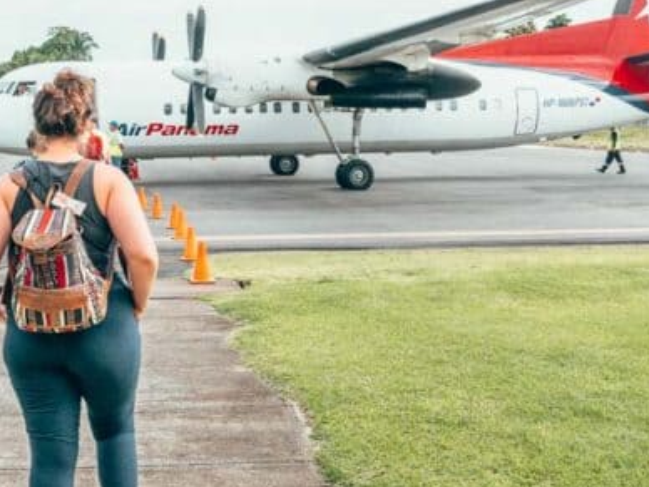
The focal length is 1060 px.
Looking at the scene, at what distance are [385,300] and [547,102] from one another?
18.6 metres

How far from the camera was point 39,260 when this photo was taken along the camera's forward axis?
361 cm

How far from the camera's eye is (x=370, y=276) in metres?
11.5

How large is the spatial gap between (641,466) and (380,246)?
9697 mm

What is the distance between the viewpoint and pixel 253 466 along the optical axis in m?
5.34

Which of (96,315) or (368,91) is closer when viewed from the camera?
(96,315)

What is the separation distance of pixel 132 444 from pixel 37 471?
1.22 ft

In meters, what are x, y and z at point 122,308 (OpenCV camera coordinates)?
(-0.73, 0.24, 3.83)

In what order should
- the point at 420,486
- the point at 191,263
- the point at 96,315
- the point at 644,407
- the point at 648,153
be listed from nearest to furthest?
the point at 96,315 < the point at 420,486 < the point at 644,407 < the point at 191,263 < the point at 648,153

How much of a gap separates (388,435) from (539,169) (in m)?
27.6

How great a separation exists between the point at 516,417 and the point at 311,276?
5.67 m

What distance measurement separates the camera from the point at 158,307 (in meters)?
9.90

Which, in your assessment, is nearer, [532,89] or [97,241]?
[97,241]

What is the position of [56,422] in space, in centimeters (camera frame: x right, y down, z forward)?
(-97, 65, 380)

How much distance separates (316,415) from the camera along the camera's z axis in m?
6.15

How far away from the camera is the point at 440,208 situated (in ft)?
66.2

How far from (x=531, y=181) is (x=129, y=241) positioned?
24.1 metres

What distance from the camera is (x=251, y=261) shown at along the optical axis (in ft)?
43.4

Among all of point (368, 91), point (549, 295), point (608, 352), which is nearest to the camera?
point (608, 352)

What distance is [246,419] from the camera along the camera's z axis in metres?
6.16

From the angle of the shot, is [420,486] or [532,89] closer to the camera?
[420,486]

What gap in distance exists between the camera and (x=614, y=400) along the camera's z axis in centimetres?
640

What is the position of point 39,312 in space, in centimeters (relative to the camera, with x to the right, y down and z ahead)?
(-98, 24, 362)
